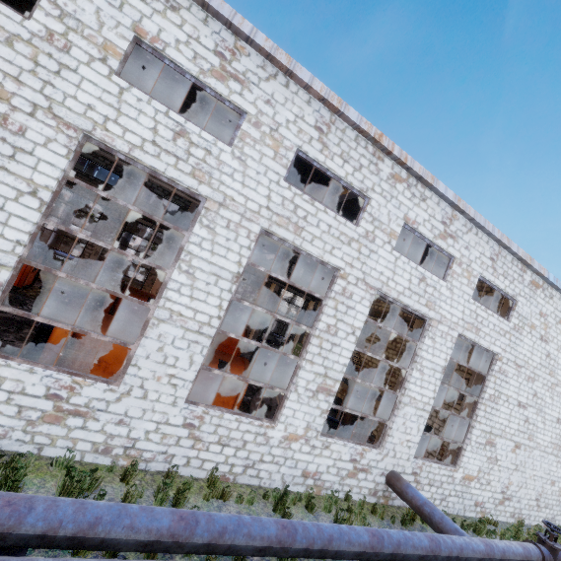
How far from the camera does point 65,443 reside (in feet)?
24.4

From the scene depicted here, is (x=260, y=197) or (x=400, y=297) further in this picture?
(x=400, y=297)

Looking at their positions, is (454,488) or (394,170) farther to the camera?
(454,488)

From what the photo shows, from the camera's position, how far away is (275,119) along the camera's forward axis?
8668mm

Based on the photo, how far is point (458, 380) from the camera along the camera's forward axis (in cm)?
1514

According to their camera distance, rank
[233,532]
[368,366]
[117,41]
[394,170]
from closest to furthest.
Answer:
[233,532] → [117,41] → [394,170] → [368,366]

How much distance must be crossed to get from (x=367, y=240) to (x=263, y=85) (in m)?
5.36

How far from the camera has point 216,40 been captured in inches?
313

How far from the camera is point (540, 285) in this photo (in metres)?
14.0

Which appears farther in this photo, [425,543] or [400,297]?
[400,297]

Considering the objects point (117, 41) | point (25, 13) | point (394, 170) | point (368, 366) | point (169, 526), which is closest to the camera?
point (169, 526)

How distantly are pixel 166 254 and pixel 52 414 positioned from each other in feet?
62.0

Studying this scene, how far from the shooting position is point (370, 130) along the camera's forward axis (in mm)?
9531

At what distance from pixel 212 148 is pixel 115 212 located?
17659 mm

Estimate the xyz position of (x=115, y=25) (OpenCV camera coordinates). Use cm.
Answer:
(-361, -564, 714)

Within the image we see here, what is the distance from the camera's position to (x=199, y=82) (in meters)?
7.96

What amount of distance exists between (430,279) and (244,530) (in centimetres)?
952

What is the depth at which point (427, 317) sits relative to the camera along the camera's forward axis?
11.6m

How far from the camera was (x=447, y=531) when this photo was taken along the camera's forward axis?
8.92 m

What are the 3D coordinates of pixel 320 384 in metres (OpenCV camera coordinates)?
(1.31, 3.27, 9.91)

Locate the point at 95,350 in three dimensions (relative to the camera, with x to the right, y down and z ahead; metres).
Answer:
(-5.72, 2.17, 10.07)

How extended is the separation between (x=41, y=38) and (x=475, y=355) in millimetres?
18242

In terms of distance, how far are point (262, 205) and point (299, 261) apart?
68.6 feet
